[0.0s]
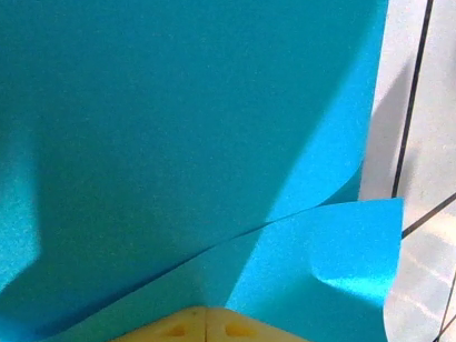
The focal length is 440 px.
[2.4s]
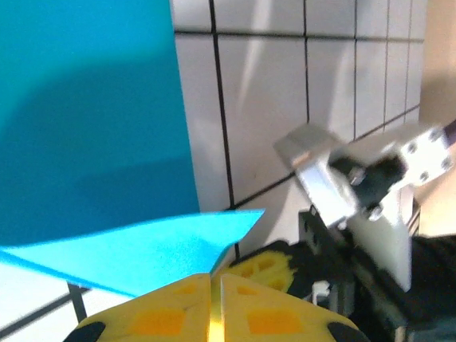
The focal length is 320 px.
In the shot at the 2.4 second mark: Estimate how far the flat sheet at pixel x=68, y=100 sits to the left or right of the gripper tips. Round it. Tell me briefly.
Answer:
I'd say 5 centimetres left.
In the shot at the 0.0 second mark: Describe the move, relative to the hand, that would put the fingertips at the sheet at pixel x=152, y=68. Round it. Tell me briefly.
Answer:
1 centimetre left, 6 centimetres up and 0 centimetres back in the gripper frame.
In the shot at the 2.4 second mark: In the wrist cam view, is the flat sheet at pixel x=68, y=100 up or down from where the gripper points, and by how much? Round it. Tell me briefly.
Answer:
About 5 centimetres up.
